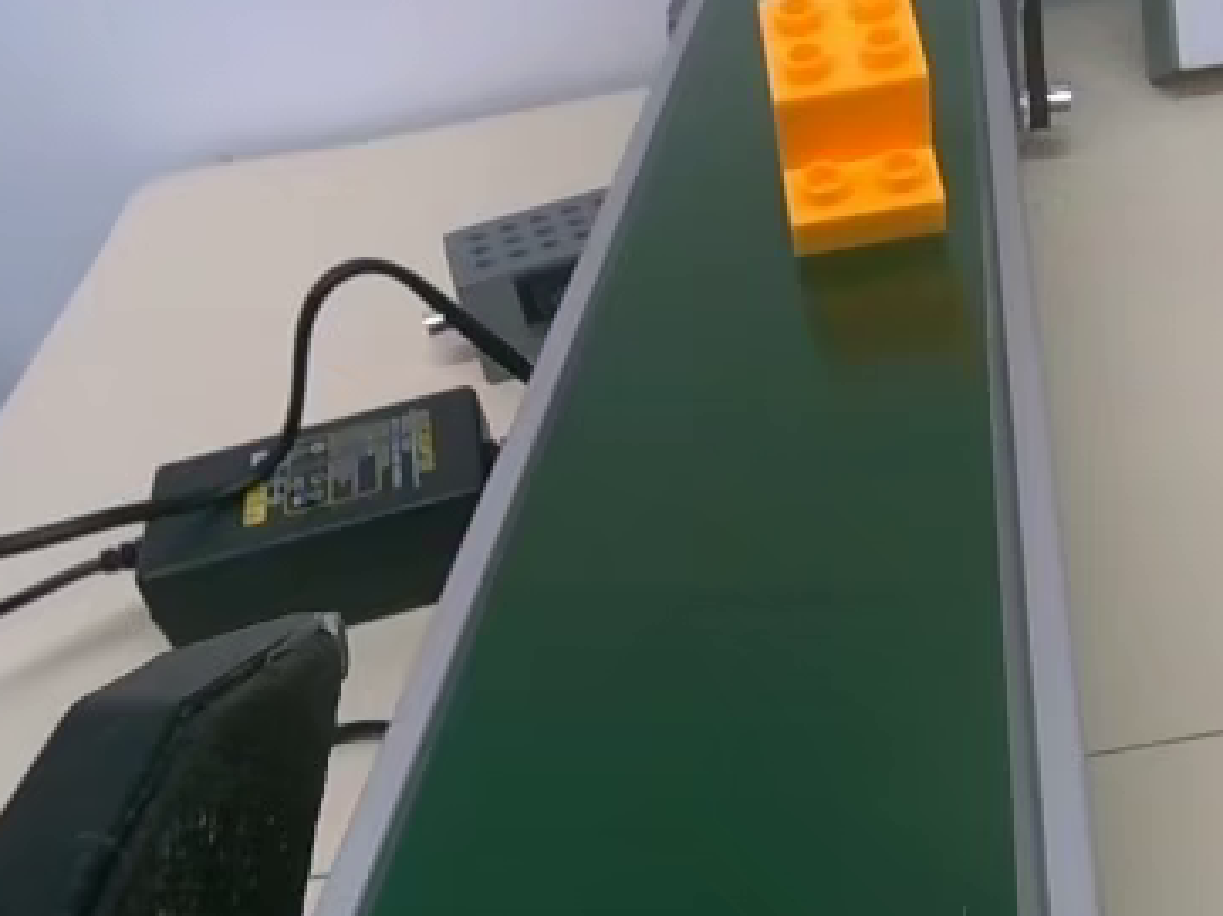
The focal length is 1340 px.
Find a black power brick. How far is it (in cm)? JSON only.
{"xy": [359, 525], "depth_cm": 32.5}
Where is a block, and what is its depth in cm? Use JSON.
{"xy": [876, 197], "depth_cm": 27.3}
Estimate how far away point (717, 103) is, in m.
0.36
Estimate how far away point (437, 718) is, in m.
0.20
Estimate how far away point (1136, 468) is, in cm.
32.2
